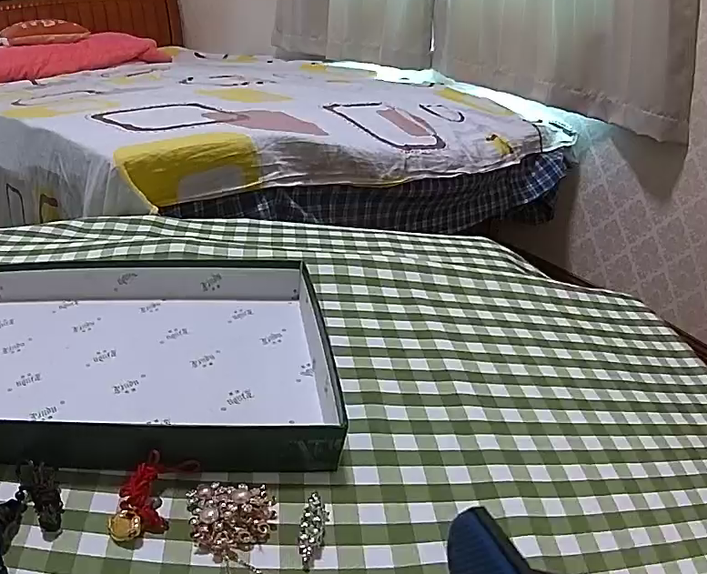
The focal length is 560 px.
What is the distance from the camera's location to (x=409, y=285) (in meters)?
0.543

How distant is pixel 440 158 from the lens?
3.865 ft

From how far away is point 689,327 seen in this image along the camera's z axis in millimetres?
1537

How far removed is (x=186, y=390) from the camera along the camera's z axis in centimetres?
35.3

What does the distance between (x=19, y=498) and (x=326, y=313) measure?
0.956 feet

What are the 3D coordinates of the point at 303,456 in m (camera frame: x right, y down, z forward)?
(-0.026, 0.093, 0.297)

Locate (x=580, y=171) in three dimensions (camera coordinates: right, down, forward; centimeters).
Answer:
(74.6, -38.3, 168.2)

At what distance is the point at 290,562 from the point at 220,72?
5.820ft

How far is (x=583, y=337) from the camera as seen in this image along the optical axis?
507mm

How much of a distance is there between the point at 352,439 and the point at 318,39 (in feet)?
6.840

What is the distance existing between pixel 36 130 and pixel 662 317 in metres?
1.739

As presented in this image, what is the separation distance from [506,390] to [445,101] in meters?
1.288

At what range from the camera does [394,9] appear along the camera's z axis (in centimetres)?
183.6

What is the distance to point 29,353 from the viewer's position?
0.362 m

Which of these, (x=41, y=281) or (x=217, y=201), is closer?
(x=41, y=281)

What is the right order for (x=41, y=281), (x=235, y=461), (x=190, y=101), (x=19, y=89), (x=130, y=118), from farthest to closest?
(x=19, y=89) → (x=190, y=101) → (x=130, y=118) → (x=41, y=281) → (x=235, y=461)

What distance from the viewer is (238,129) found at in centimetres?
82.3

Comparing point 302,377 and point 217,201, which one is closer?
point 302,377

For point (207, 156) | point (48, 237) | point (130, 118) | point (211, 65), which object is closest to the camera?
point (48, 237)

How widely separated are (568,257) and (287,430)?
1.695m

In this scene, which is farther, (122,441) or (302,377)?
(302,377)

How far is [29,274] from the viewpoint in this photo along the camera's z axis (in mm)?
424

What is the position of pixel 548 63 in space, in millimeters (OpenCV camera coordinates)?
(622, -683, 1539)
